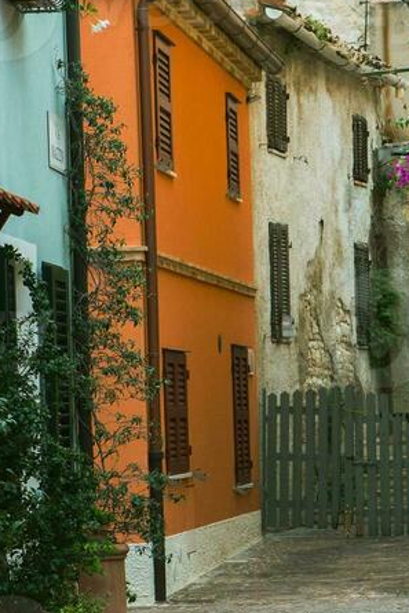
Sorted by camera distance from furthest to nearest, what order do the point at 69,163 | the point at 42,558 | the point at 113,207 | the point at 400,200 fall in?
the point at 400,200, the point at 113,207, the point at 69,163, the point at 42,558

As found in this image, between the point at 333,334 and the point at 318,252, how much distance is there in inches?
49.5

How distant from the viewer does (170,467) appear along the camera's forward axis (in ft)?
50.5

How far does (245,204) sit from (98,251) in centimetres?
844

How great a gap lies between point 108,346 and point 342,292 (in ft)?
42.1

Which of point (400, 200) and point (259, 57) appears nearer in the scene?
point (259, 57)

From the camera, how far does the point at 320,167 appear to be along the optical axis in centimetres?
2380

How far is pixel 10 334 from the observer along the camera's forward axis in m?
8.76

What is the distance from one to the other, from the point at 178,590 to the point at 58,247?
16.4 ft

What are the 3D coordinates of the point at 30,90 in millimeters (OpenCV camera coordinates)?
(-1125, -1403, 10668)

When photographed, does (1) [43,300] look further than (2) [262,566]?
No

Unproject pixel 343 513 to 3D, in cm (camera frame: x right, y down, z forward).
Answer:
(174, 259, 2035)

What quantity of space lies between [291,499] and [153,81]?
280 inches

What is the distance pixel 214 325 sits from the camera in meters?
18.0

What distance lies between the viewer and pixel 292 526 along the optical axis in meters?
20.5

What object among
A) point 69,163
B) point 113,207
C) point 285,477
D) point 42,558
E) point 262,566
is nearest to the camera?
point 42,558

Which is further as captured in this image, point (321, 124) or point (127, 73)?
point (321, 124)

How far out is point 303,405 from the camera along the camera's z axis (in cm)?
2076

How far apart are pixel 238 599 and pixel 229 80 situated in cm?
733

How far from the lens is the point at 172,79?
16.3 m

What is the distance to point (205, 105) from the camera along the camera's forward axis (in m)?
17.9

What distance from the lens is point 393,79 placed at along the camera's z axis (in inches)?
1013

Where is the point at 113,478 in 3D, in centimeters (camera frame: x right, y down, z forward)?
(-67, 126, 1197)
